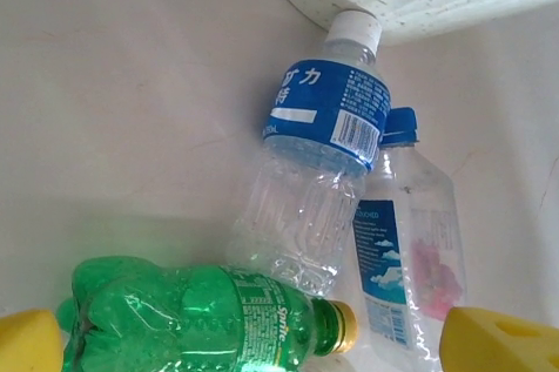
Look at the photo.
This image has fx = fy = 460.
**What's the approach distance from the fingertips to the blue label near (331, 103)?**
6.1 in

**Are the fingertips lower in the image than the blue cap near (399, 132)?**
yes

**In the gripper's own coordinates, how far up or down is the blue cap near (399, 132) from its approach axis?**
1.4 in down

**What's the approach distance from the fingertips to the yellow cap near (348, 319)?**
5.2 in

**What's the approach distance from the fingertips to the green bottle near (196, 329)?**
3.0 in

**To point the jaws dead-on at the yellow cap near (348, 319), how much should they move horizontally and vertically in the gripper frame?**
2.3 in to the right, 4.9 in down

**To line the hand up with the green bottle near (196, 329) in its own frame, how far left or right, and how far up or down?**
0.8 in to the left, 3.0 in down

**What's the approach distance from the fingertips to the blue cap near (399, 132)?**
7.7 in

